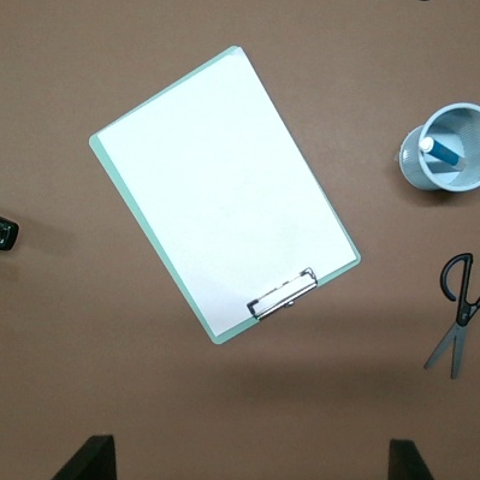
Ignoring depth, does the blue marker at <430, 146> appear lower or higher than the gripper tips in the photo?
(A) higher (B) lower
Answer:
A
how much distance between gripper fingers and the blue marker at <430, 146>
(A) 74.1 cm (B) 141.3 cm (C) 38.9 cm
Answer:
C
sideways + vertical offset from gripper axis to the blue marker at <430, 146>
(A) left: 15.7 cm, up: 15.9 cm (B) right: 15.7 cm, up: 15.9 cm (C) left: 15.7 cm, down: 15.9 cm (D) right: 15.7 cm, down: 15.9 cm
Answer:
B
